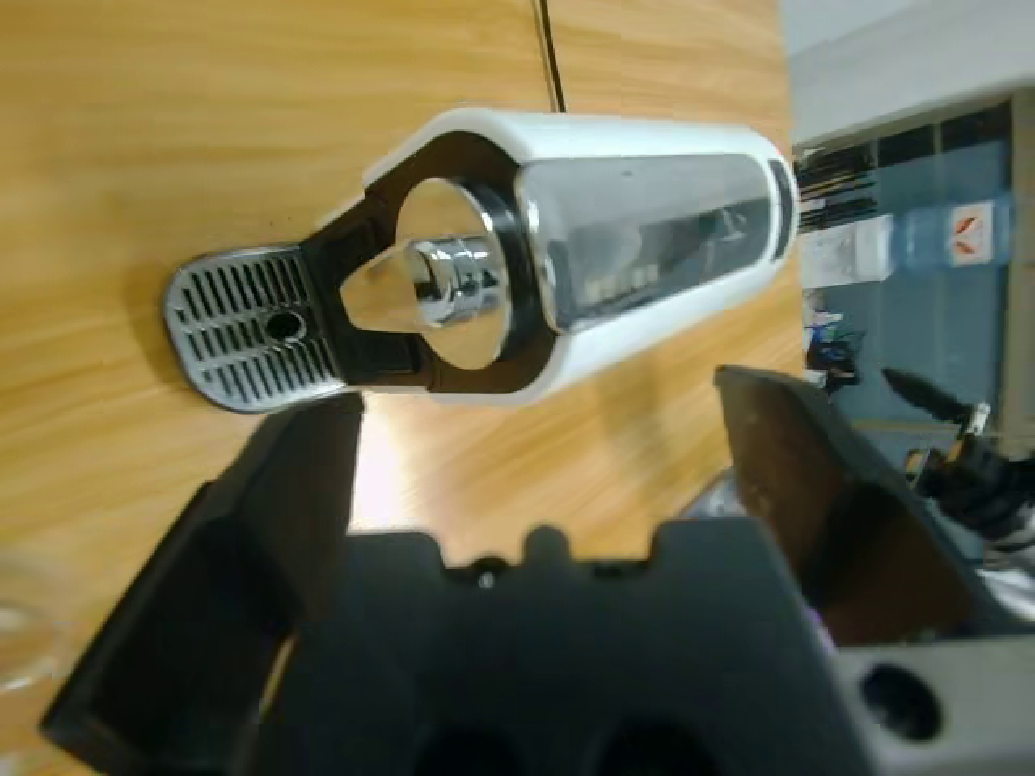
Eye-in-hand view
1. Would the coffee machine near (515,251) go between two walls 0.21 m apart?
Yes
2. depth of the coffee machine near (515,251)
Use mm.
The coffee machine near (515,251) appears at a camera distance of 150 mm.
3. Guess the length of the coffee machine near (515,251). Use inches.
Tip to tip, the coffee machine near (515,251) measures about 11.8 in.
